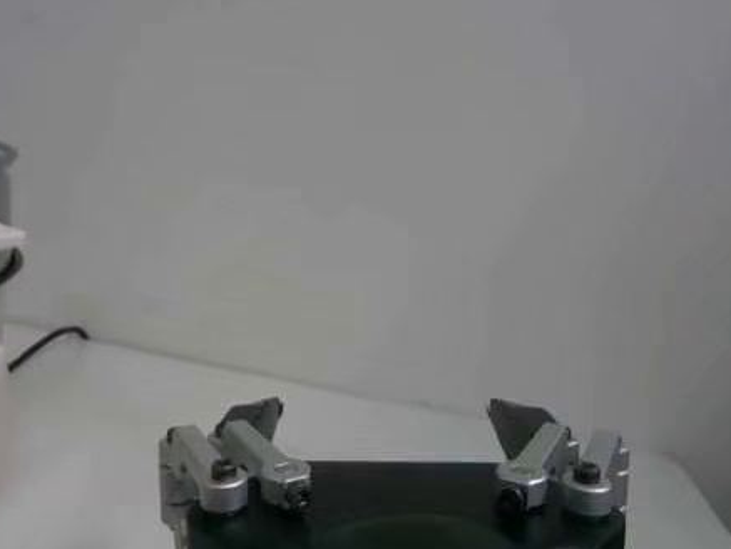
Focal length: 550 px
Prompt: Let me know the depth of the spot at pixel column 47, row 266. Use cm.
Response: 59.5 cm

Prompt: What depth does the camera see the spot at pixel column 693, row 430 at? Use cm.
Response: 52.0 cm

Prompt: which one is more distant the spot at pixel column 567, row 79 or the spot at pixel column 24, row 462
Response: The spot at pixel column 567, row 79

Prompt: Is the spot at pixel column 591, row 330 in excess of 67 cm from the lens?
Response: No

Prompt: Along the viewing direction, how far away is the spot at pixel column 84, row 364? Use cm.
Response: 55.1 cm

